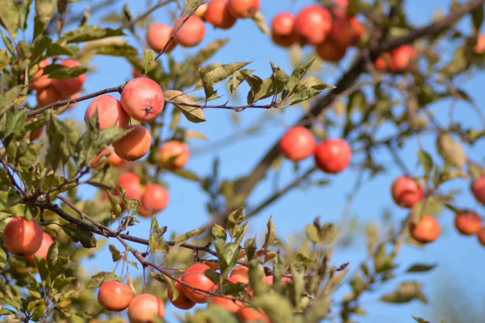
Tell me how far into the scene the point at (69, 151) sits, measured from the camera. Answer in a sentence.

The photo places the point at (69, 151) at a depth of 0.604 metres.

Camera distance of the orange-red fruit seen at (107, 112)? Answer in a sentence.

Looking through the camera, the orange-red fruit seen at (107, 112) is about 0.660 metres away.

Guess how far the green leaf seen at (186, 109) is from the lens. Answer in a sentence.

The distance between the lens and the green leaf seen at (186, 109) is 0.680 metres.

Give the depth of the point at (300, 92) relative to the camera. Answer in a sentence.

The point at (300, 92) is at a depth of 0.684 metres.

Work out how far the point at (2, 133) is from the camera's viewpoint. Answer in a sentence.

Judging by eye, the point at (2, 133) is 0.627 metres from the camera.

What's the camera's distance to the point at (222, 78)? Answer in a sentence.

The distance from the camera to the point at (222, 78) is 0.681 metres.

